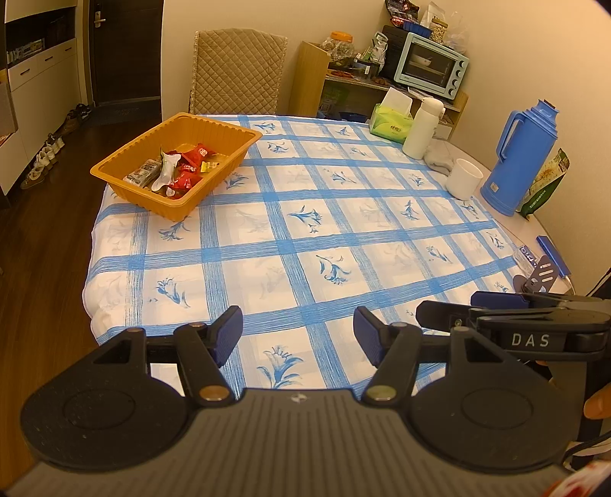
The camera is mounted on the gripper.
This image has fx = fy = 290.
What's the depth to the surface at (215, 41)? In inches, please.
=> 39.5 in
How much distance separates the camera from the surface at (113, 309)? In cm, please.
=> 30.4 cm
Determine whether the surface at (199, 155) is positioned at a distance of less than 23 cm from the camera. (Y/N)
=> N
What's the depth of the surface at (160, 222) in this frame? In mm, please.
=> 419 mm
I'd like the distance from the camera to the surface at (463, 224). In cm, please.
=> 57.5 cm
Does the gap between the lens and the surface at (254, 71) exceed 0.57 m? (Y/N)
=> Y
